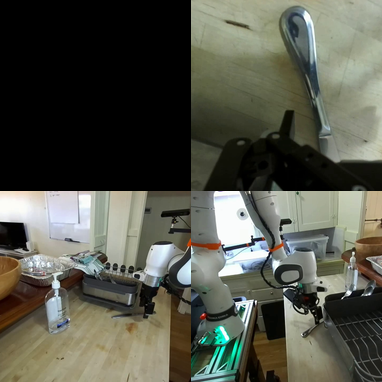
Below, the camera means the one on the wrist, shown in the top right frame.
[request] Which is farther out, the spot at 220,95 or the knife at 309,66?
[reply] the spot at 220,95
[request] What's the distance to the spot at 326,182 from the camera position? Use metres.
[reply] 0.072 m
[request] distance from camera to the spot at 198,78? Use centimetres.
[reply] 19.4 cm
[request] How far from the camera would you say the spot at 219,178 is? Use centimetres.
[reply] 8.7 cm
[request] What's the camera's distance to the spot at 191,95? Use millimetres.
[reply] 202 mm
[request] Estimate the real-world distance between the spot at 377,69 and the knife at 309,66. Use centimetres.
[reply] 6.1 cm
